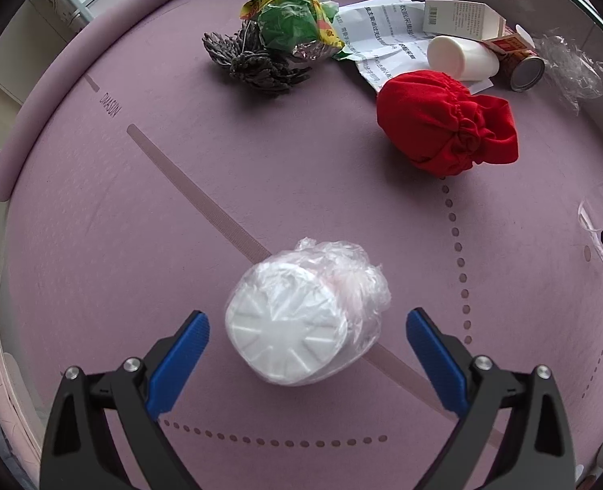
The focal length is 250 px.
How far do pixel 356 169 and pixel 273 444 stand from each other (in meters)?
0.206

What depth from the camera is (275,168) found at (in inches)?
6.89

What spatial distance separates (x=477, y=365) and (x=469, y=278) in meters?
0.094

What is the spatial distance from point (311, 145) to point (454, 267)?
13.3 centimetres

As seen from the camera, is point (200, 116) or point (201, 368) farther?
point (200, 116)

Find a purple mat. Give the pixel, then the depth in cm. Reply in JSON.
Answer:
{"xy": [144, 232], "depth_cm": 18.4}

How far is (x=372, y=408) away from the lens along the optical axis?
13.2 centimetres

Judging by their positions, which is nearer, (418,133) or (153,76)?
(418,133)

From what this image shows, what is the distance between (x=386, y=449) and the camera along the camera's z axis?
0.122 meters

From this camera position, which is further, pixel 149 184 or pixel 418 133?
pixel 149 184

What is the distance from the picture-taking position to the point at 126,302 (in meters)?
0.174

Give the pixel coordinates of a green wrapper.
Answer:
(293, 19)

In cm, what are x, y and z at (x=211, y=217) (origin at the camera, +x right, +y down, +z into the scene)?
(-6.6, -2.0, 17.5)

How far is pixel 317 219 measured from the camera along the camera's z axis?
6.39 inches

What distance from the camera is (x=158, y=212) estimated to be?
18.5 cm

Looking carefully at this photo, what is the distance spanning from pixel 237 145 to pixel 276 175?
4.8 cm

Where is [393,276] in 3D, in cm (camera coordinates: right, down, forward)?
(5.7, 1.9, 14.8)

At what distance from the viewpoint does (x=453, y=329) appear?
0.134m

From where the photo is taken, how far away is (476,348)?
128 millimetres

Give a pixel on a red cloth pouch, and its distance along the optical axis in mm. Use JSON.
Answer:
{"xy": [442, 119], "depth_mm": 108}
